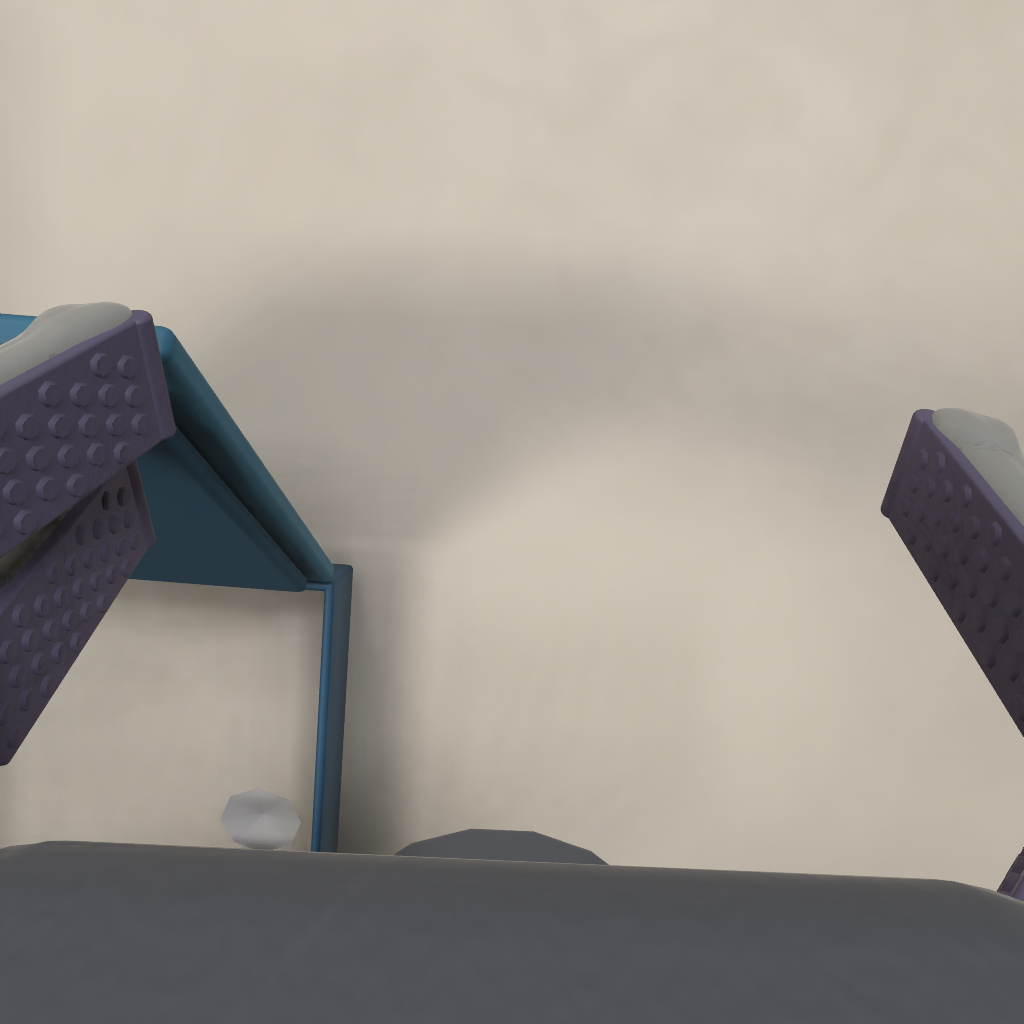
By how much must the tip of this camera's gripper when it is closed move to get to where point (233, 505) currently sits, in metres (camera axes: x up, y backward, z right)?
(-0.009, -0.047, -0.058)

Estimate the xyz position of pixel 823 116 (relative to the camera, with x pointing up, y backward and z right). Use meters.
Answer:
(0.124, -0.270, 0.097)

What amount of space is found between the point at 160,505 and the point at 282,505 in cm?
2.7

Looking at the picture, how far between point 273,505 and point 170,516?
0.02 m

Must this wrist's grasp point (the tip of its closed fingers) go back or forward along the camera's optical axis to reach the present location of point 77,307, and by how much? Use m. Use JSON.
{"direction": "back", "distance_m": 0.022}

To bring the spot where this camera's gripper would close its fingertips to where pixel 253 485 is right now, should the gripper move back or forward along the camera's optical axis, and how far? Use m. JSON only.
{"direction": "forward", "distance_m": 0.044}

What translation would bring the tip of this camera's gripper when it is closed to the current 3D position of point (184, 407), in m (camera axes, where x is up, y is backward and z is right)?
(0.007, -0.009, -0.054)

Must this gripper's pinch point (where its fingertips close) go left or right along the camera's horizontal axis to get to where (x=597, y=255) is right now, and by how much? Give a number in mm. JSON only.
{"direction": "right", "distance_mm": 27}

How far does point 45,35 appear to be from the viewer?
0.885 feet

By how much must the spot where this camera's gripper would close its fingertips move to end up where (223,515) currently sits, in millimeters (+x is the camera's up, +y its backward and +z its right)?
(-11, -48, -60)

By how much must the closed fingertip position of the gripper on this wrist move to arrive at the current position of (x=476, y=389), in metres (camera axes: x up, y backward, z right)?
(0.030, -0.149, -0.012)

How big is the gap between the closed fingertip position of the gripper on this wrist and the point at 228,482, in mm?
72

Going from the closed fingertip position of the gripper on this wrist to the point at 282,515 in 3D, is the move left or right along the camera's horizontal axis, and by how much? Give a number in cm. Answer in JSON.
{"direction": "left", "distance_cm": 5.2}

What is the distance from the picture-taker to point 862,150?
0.890ft

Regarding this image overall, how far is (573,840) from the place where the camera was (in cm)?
29.9

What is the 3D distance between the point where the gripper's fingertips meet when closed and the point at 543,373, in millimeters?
152

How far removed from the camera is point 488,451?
28.4cm

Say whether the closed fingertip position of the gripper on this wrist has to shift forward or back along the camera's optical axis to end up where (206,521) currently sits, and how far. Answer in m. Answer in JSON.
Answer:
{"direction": "forward", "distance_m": 0.053}

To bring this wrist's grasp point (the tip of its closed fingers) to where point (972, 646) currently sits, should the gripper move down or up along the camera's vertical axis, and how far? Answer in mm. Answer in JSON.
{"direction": "down", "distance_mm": 28}

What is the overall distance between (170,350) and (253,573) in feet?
0.37
